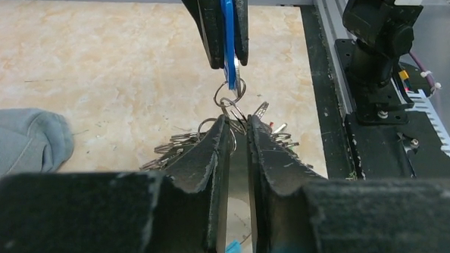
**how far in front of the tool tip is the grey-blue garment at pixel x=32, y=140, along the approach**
8.4 centimetres.

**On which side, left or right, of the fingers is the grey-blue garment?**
Left.

